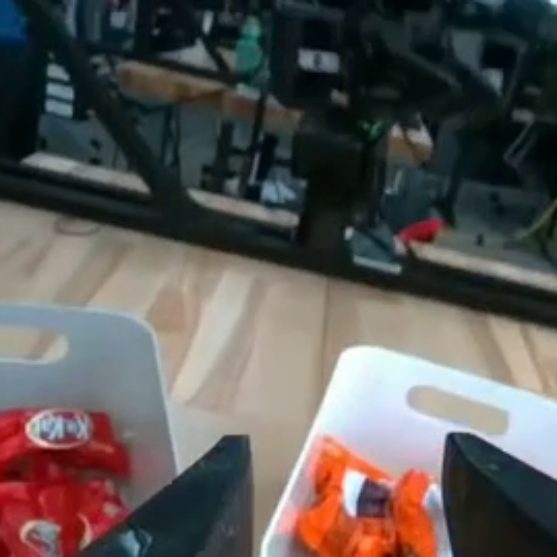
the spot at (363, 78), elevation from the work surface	200 millimeters
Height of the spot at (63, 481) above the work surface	38 millimeters
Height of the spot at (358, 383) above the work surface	61 millimeters
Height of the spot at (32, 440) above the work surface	48 millimeters
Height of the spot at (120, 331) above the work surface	74 millimeters
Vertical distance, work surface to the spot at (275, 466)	0 millimeters
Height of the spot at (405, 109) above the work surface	189 millimeters
